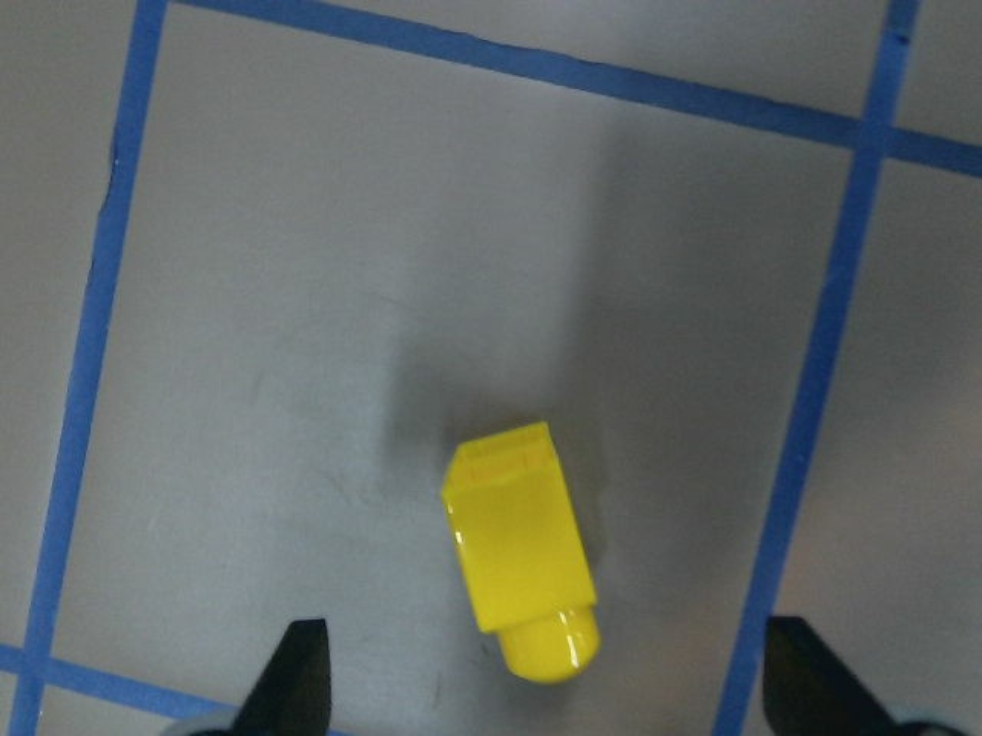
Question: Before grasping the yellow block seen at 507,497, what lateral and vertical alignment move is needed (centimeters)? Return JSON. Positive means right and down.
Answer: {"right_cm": -1.0, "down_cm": -2.2}

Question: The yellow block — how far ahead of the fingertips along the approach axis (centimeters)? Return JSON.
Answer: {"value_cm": 2.5}

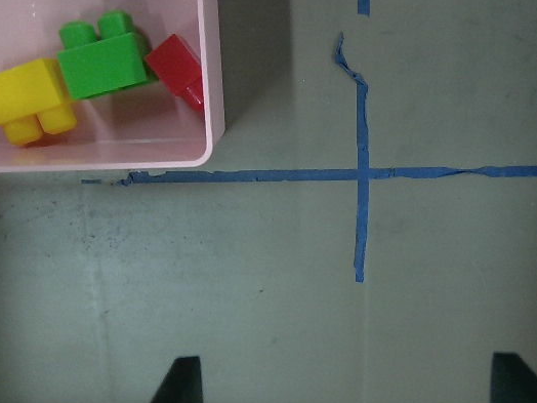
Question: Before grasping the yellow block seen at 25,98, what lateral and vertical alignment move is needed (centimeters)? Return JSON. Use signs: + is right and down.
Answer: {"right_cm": -23.9, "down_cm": -10.8}

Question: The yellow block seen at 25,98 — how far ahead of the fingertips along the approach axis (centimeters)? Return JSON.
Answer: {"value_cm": 23.2}

